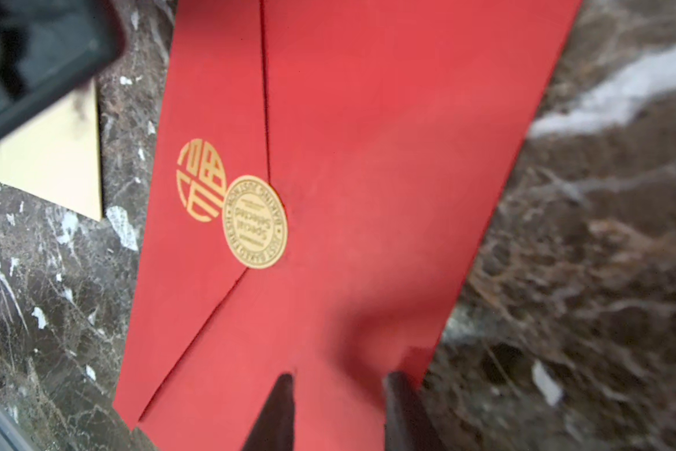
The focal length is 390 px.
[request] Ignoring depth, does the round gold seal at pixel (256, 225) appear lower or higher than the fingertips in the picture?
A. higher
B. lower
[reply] A
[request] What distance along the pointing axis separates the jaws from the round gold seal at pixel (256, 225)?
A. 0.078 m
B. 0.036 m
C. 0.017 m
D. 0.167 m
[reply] B
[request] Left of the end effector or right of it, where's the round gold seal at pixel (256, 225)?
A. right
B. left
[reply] B
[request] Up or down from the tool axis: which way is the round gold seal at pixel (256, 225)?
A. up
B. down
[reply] A
